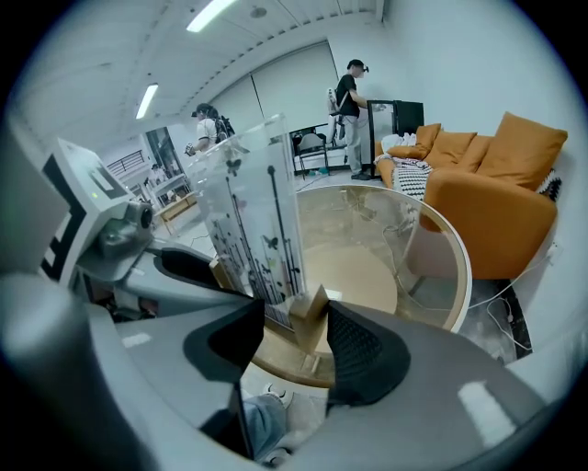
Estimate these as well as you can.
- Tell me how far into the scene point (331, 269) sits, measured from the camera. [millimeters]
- I'd estimate 525 mm.
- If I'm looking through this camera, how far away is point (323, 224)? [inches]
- About 23.2 in from the camera.
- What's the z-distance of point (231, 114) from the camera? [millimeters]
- It's roughly 2646 mm from the lens.
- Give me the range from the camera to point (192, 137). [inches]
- Point (192, 137) sits about 124.6 in away.
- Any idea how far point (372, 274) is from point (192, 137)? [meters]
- It comes to 5.354 m.
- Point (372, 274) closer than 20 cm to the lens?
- no
